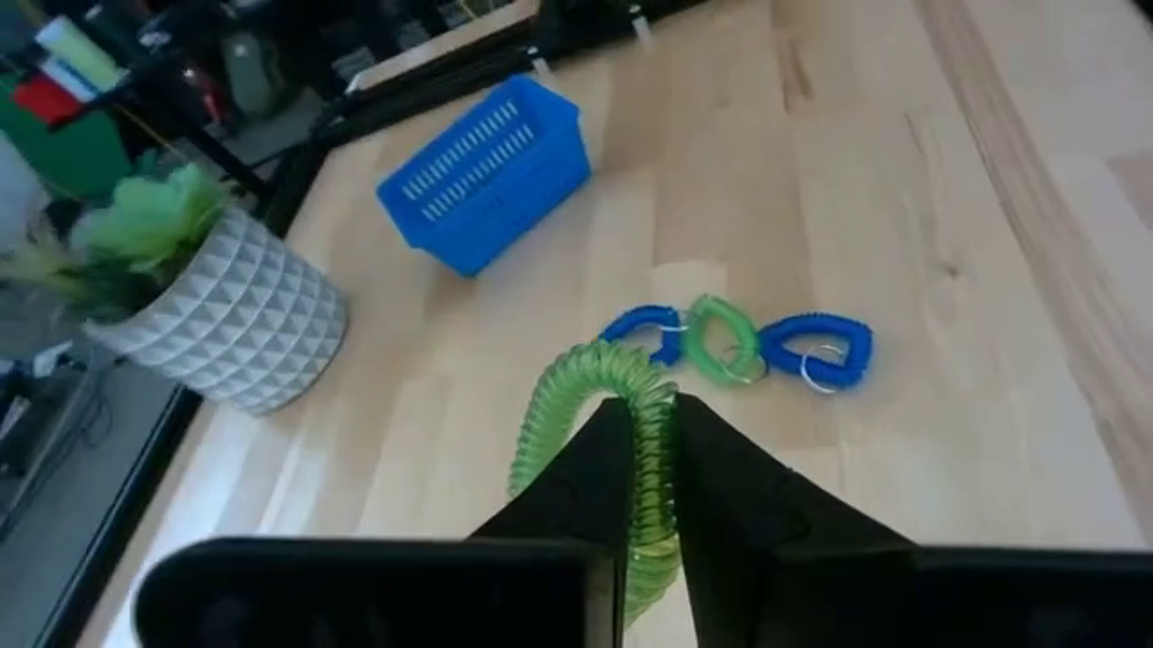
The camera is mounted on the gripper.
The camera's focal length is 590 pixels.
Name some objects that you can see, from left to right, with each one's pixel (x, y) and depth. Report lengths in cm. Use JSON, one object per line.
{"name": "green succulent plant", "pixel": [127, 252], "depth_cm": 37.6}
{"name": "white textured plant pot", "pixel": [249, 324], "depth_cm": 41.9}
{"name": "blue plastic basket", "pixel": [519, 153], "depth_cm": 51.9}

